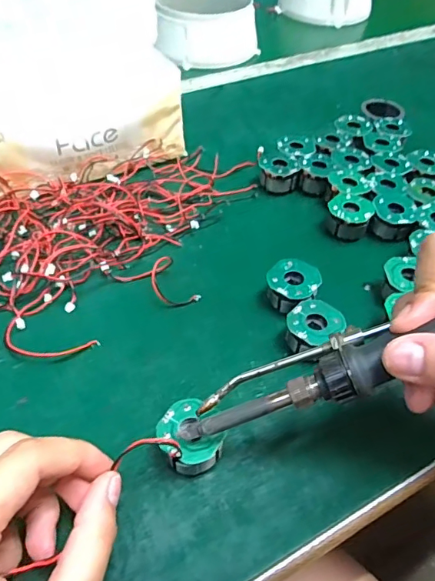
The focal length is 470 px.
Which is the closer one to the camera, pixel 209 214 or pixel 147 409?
pixel 147 409

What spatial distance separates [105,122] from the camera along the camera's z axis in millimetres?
354

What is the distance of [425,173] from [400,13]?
1230 millimetres

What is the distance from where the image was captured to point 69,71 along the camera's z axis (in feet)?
1.111

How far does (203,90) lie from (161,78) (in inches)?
6.06

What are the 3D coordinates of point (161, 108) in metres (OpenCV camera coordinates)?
(-0.041, -0.137, 0.370)

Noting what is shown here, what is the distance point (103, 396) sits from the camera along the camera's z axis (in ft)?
0.826

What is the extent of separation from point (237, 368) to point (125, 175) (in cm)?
18.4

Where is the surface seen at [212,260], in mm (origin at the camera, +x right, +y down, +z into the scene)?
(-3, -19, 328)

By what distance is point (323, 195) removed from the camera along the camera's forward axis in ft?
1.217

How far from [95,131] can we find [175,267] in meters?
0.120

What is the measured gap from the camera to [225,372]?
264mm

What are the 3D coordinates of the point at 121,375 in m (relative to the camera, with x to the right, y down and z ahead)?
(-0.053, 0.049, 0.261)

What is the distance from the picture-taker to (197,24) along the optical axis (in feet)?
1.734

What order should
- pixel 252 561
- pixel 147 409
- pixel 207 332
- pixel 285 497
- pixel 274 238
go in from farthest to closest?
pixel 274 238, pixel 207 332, pixel 147 409, pixel 285 497, pixel 252 561

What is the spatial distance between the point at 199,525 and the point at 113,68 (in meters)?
0.305

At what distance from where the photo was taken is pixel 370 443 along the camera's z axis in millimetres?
232

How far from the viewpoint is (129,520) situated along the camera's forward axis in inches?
8.20

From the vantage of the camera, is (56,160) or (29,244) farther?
(56,160)

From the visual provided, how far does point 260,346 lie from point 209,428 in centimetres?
8.4

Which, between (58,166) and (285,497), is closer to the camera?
(285,497)

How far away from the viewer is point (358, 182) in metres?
0.359

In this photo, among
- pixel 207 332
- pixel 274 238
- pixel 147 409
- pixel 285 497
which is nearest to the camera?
pixel 285 497
